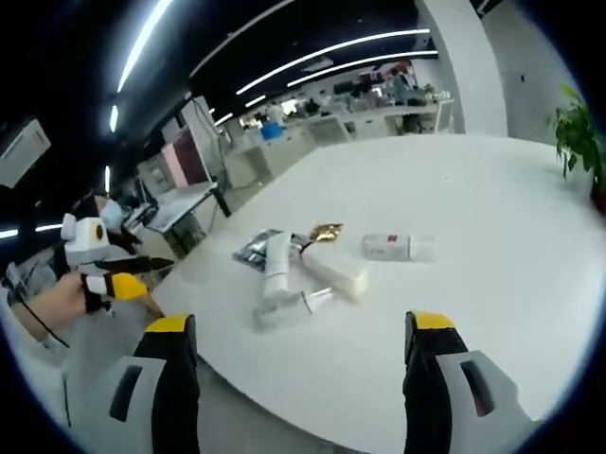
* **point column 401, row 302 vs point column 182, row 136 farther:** point column 182, row 136
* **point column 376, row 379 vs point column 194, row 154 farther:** point column 194, row 154
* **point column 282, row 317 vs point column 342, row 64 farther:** point column 342, row 64
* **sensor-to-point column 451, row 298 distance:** 8.0 in
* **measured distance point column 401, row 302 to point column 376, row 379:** 4.5 in
